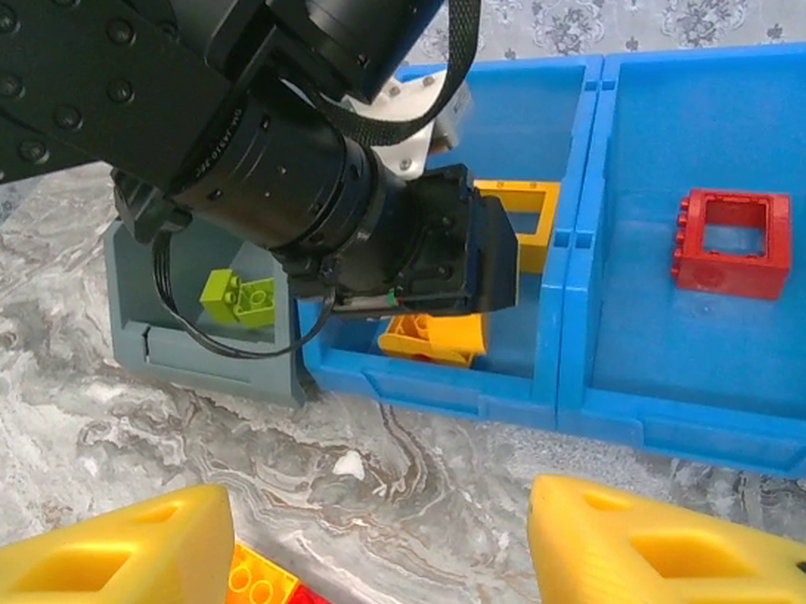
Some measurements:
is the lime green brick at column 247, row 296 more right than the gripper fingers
no

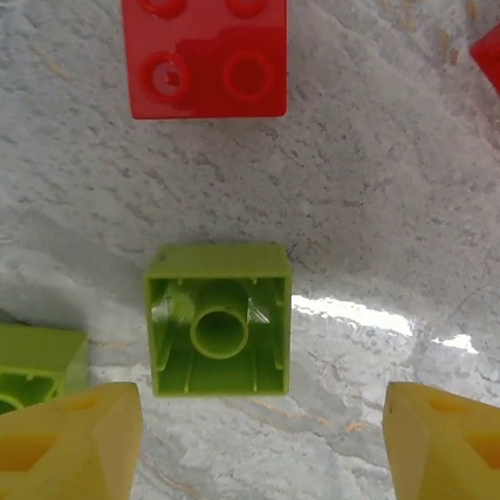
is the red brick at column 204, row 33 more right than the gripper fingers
no

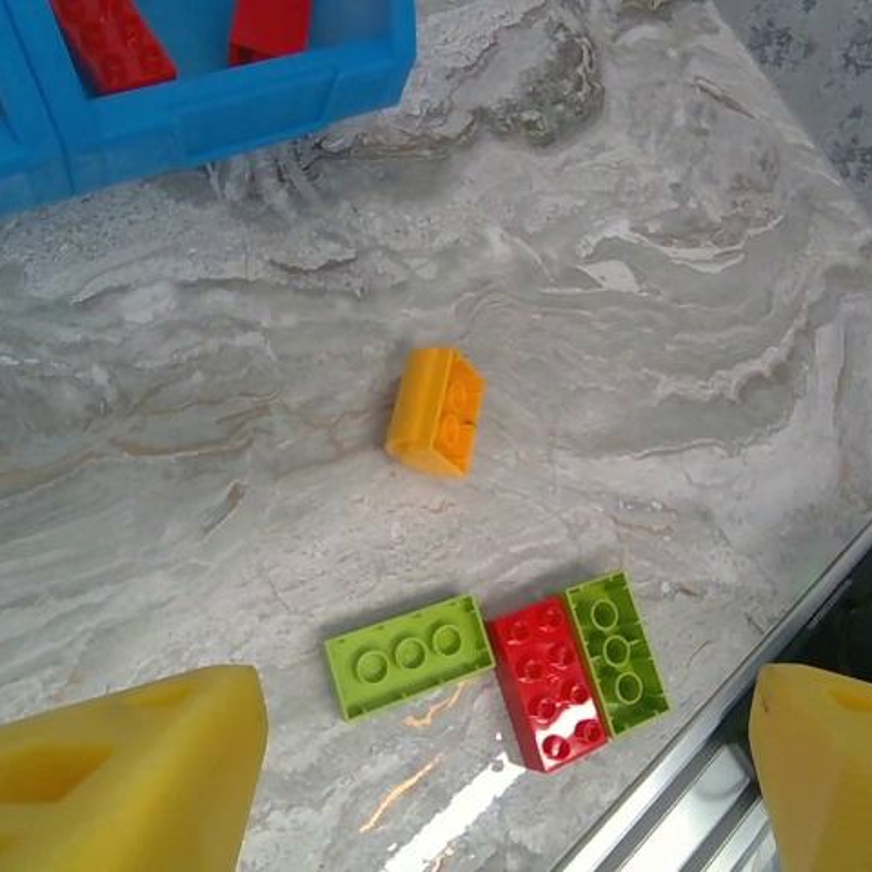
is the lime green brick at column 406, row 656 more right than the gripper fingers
no

